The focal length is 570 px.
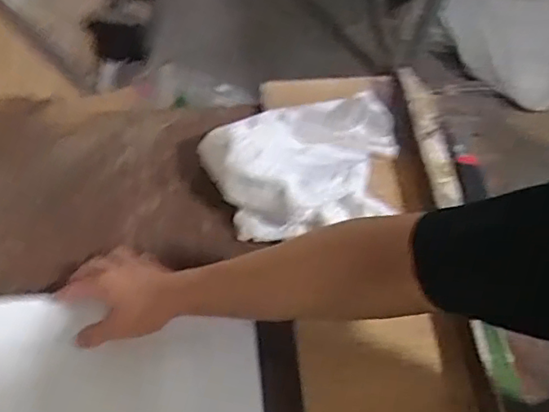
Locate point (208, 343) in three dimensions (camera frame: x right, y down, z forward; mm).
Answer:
(-72, 150, 614)

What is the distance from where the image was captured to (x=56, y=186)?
2.539ft

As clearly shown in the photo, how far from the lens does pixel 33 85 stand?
1235mm

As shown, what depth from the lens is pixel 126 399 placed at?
0.60 meters

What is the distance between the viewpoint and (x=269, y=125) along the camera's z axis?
717 mm

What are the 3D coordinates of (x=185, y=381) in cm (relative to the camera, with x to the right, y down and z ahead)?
(-9.7, 19.2, 61.4)

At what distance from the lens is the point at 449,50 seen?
1.78 meters

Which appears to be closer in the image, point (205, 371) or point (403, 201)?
point (205, 371)

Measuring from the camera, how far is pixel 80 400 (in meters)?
0.59

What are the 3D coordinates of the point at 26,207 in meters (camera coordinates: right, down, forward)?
(-0.329, 0.002, 0.747)

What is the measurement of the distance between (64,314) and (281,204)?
10.53 inches

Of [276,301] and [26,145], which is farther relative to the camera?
[26,145]

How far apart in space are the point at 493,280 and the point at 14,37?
112.8 cm

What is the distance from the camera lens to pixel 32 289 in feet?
2.36

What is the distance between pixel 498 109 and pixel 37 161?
1.47 meters

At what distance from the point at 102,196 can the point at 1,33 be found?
623 millimetres

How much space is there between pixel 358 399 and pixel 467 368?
125 mm

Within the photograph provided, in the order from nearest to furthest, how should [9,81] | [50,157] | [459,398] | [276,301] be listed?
[276,301], [459,398], [50,157], [9,81]

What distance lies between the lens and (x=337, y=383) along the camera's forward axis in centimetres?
60.4

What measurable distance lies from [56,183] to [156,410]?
13.65 inches

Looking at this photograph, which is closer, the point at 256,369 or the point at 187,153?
the point at 256,369

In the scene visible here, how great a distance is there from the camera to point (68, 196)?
77.8 centimetres

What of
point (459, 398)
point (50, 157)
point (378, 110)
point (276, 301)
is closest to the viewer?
point (276, 301)
